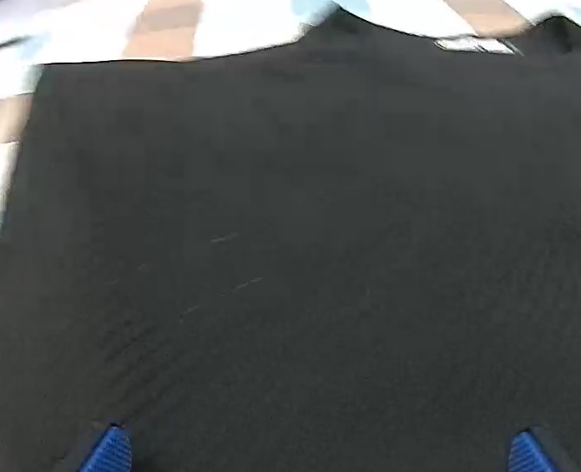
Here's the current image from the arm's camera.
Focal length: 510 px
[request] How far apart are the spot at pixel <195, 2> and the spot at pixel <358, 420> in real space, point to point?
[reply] 44.3 cm
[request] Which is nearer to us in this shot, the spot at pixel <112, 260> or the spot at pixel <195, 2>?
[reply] the spot at pixel <112, 260>
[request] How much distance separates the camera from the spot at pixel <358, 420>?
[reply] 13.9 cm
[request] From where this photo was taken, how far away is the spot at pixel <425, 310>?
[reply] 16.2 cm
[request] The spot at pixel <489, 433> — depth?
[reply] 13.2 cm
